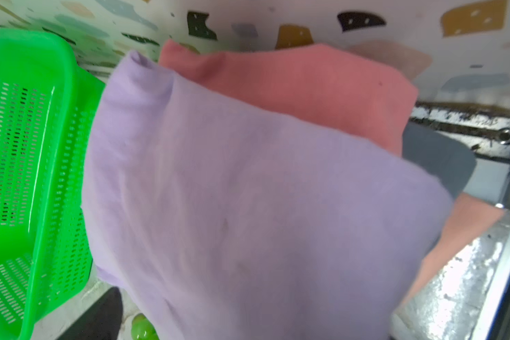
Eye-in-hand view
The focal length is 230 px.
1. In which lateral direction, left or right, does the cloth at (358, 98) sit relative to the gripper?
right
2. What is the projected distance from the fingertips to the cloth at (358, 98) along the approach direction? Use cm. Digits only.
7
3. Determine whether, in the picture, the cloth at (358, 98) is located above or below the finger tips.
above
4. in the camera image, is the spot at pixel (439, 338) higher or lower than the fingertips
lower
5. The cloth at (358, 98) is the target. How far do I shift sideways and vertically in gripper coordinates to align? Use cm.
8 to the right, then 6 up
